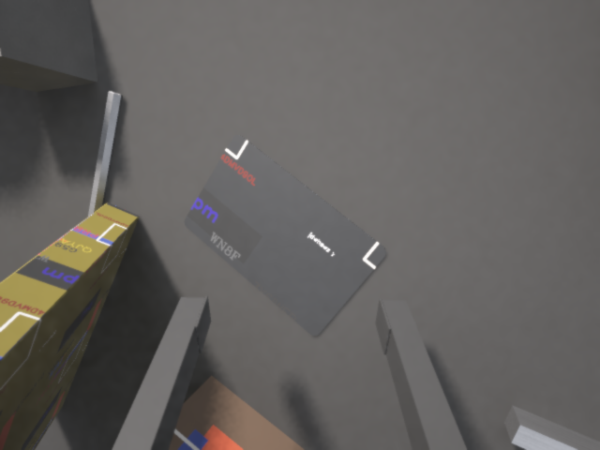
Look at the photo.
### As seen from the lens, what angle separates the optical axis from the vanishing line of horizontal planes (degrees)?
70°

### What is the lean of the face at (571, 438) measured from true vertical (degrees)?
0°

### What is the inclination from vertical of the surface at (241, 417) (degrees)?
0°

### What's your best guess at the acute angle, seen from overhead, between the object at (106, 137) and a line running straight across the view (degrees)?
72°

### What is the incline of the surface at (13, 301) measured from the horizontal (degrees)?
90°

